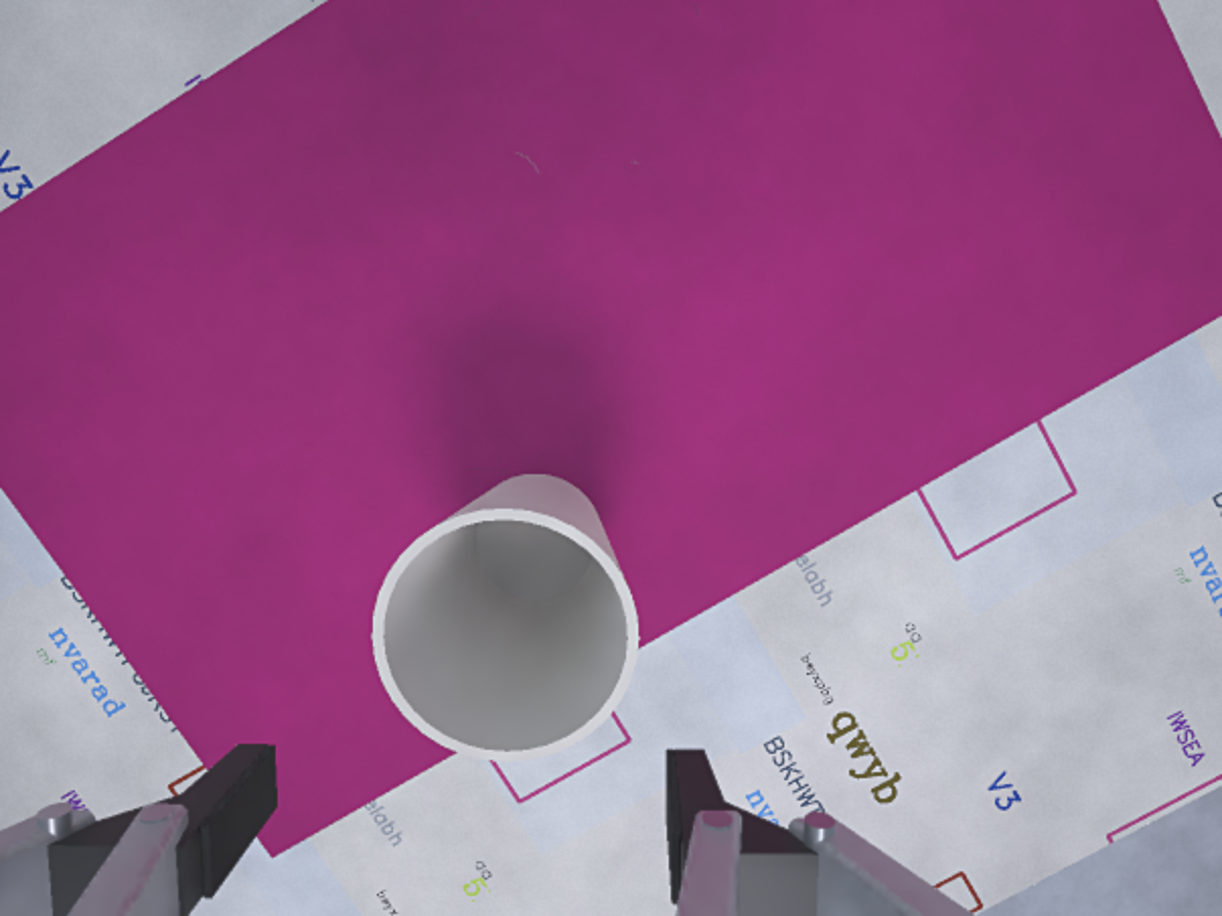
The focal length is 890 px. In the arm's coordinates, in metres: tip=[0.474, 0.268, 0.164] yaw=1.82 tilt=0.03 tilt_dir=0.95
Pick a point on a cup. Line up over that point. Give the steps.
Cup: at (509, 625)
Spot straight below the gripper: (543, 525)
Gap right in the picture ≈ -0.011 m
Gap up in the picture ≈ -0.030 m
Picture right, in the arm's axes = (cos(yaw), sin(yaw)) = (cos(1.82), sin(1.82)) = (-0.247, 0.969)
Picture up, in the arm's axes = (-sin(yaw), cos(yaw)) = (-0.969, -0.247)
Move = gap right · picture right + gap up · picture up = -0.011 · (-0.247, 0.969) + (-0.030) · (-0.969, -0.247) = (0.032, -0.003) m
Goal = tip + move = (0.474, 0.268) + (0.032, -0.003) = (0.506, 0.265) m
Distance to move = √(0.032² + (-0.003)²) = 0.032 m
Lined up already (within 0.02 m)? 0.032 ≥ 0.02, so no
